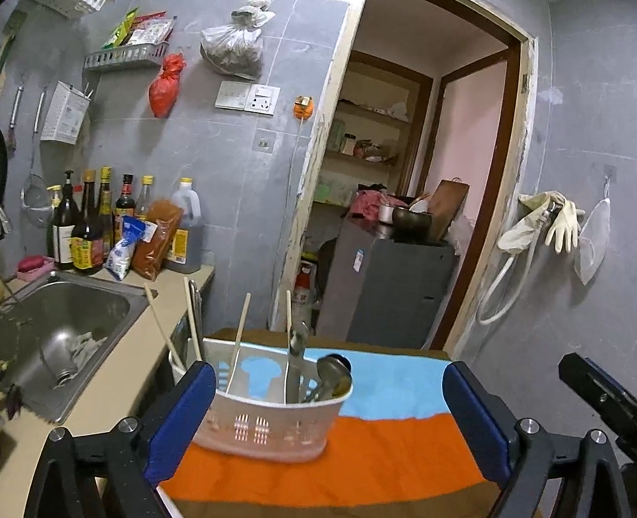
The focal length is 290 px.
<question>How far from the camera would you say point [437, 248] is (meters)?</question>
<answer>The camera is 1.33m from point [437, 248].</answer>
<question>Range to point [356, 71] (meters)?</question>
<answer>About 1.90m.</answer>
<question>In terms of depth, which comes first from the camera: point [502, 74] or point [351, 86]?</question>
<answer>Going with point [502, 74].</answer>
<question>Along the viewing direction, how far away is point [383, 331] (meters)?</question>
<answer>Close to 1.41m.</answer>
<question>Point [566, 303] is how far from the camera (meters)?</question>
<answer>0.66m, roughly.</answer>
<question>Please report the distance between the lens and point [551, 300]. Report lengths in meters.</question>
<answer>Approximately 0.73m.</answer>
